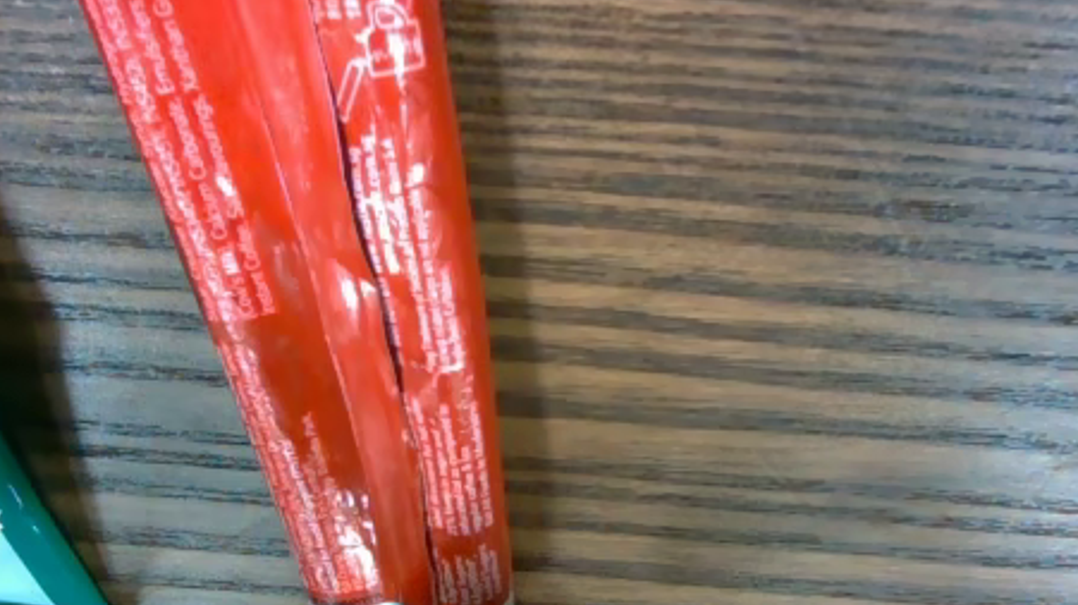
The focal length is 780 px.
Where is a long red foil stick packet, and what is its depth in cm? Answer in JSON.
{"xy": [285, 89], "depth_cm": 6.6}
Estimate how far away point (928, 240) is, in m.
0.08
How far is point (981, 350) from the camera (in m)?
0.08
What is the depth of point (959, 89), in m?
0.07
